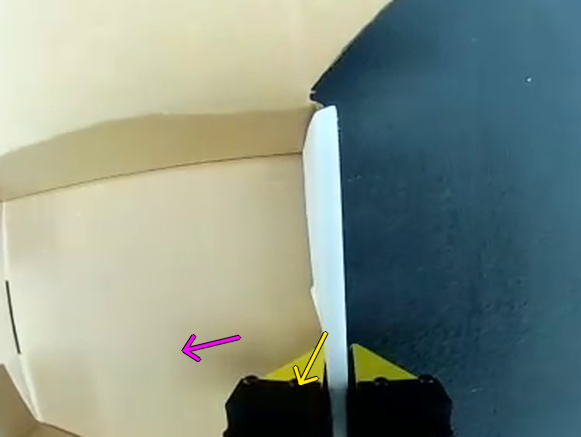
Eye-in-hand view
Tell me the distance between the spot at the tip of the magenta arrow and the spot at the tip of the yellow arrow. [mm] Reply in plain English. The actual distance between the spot at the tip of the magenta arrow and the spot at the tip of the yellow arrow is close to 63mm.
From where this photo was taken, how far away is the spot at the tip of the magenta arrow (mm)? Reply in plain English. The distance from the camera to the spot at the tip of the magenta arrow is 118mm.
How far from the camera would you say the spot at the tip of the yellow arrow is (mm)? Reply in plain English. The spot at the tip of the yellow arrow sits 75mm from the camera.
